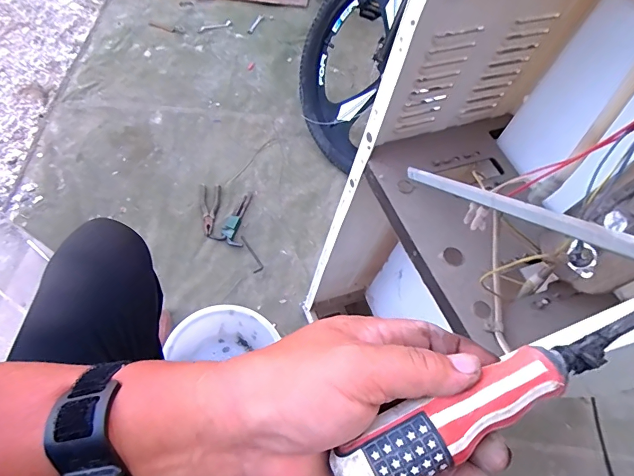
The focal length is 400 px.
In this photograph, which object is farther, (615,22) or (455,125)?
(455,125)

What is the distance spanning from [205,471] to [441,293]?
0.30 m

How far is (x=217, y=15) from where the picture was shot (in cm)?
151.2

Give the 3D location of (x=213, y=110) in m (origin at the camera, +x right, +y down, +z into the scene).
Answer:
(-0.341, -0.409, 1.287)

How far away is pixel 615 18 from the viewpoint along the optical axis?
15.74 inches

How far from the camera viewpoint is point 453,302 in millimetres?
416

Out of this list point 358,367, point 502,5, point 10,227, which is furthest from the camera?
point 10,227

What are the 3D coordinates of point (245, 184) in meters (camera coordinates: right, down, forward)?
(-0.212, -0.152, 1.155)

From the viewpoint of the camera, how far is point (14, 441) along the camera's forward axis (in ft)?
0.61

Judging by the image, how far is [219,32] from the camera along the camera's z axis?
1.47 metres

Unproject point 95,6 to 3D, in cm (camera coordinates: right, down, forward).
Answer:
(-84.7, -88.0, 149.0)

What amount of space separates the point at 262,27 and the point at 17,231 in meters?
1.08

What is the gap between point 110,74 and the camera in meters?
1.34

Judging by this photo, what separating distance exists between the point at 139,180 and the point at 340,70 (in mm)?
778

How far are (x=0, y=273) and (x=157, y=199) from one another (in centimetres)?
43.9

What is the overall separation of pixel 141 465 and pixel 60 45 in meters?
1.71

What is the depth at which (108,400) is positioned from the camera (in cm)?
18.9

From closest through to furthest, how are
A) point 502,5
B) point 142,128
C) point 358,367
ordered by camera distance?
point 358,367
point 502,5
point 142,128

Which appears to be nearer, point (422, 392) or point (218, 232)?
point (422, 392)

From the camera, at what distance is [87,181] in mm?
1103

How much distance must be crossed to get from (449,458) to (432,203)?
0.33 metres

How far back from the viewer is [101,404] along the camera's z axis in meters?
0.19

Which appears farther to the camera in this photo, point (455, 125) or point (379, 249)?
point (379, 249)
